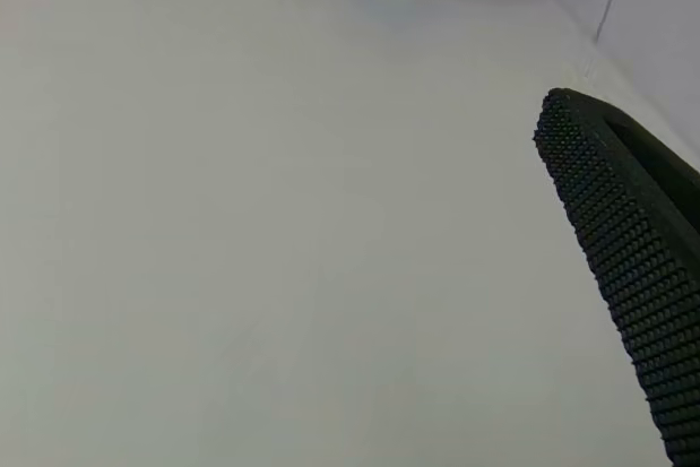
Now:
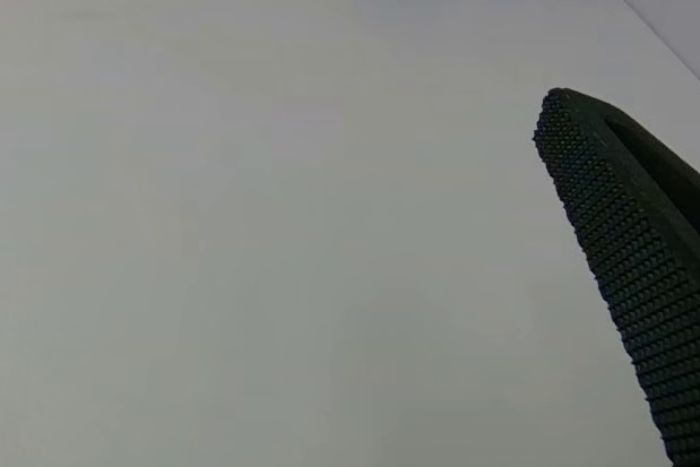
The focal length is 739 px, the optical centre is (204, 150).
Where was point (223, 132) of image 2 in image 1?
[211, 164]
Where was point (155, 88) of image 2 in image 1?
[145, 120]
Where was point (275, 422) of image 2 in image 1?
[257, 447]
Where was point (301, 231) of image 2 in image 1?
[285, 261]
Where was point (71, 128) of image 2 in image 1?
[62, 157]
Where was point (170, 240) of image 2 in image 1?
[157, 268]
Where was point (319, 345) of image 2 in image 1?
[301, 373]
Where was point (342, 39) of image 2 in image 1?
[328, 76]
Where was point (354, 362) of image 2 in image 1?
[335, 390]
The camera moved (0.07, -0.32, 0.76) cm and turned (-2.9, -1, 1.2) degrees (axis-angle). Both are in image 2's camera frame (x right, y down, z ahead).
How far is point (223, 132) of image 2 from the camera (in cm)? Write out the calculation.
Same point in image 1: (211, 164)
Lens distortion: small
Without the rotation = (211, 164) rotated by (2.9, 1, -1.2) degrees = (224, 126)
Shift in y = 126 − 132 = -6 px, too small to triangulate
Depth ≈ 34.8 cm
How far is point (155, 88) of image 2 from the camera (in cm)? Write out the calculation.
Same point in image 1: (145, 120)
Lens distortion: small
Without the rotation = (145, 120) rotated by (2.9, 1, -1.2) degrees = (157, 84)
Shift in y = 84 − 88 = -4 px, too small to triangulate
Depth ≈ 37.8 cm
